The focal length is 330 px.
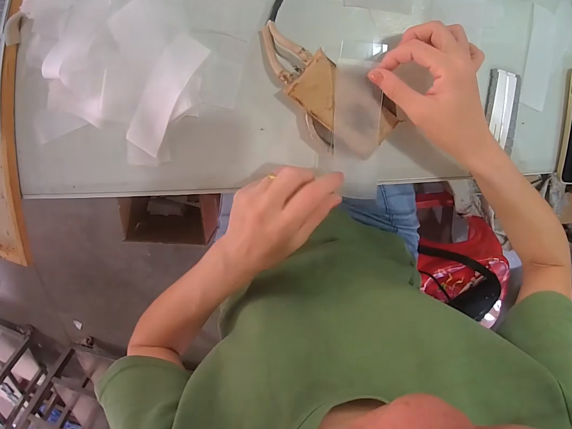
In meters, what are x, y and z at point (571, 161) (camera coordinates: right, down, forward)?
(0.375, -0.058, 0.318)

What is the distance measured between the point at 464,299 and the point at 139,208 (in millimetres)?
1029

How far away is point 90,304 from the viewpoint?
1446 millimetres

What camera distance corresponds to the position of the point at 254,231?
11.63 inches

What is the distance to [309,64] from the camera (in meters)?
0.284

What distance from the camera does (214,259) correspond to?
340 mm

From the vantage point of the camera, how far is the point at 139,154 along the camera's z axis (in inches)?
13.72

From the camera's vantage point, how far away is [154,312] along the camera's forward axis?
36.4 centimetres

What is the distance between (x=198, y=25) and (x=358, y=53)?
0.171 meters

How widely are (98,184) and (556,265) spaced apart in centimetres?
55.1

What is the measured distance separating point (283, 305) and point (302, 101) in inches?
8.10

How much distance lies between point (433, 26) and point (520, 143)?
20.1cm

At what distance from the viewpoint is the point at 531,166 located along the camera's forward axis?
340 millimetres

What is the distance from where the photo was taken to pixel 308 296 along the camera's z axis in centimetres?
35.0

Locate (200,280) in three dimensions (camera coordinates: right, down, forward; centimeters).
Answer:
(-9.1, 7.1, 34.1)

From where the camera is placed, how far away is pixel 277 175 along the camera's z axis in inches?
11.10

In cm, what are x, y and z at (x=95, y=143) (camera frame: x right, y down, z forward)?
(-22.6, -7.4, 34.0)
